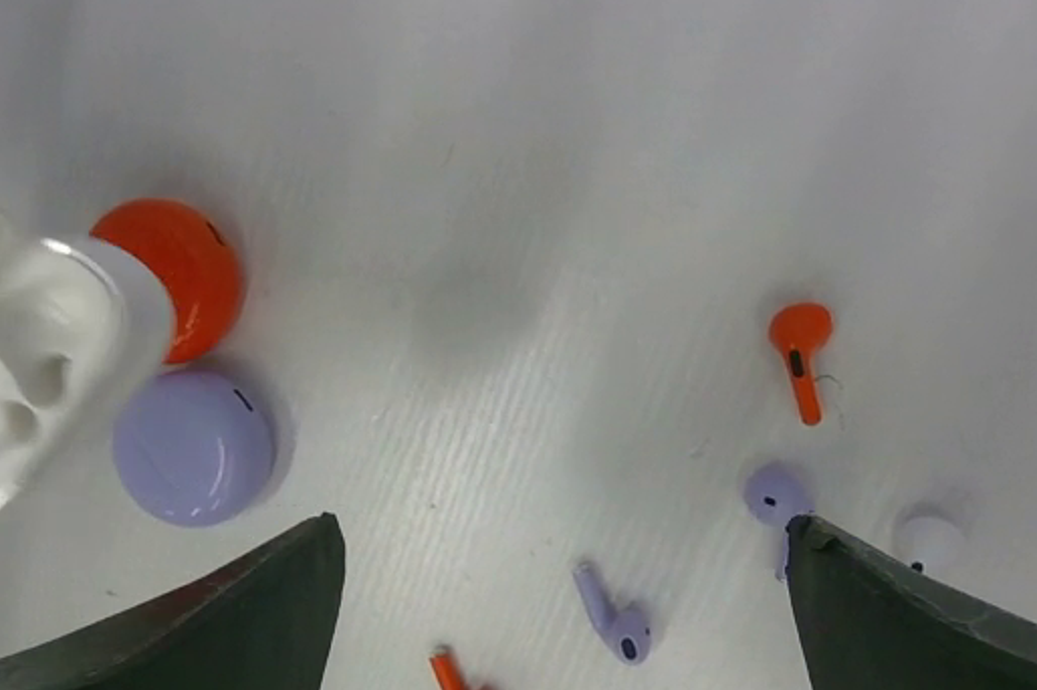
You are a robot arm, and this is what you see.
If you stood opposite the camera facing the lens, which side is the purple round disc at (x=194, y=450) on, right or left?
right
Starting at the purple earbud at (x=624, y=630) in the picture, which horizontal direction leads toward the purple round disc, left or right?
left
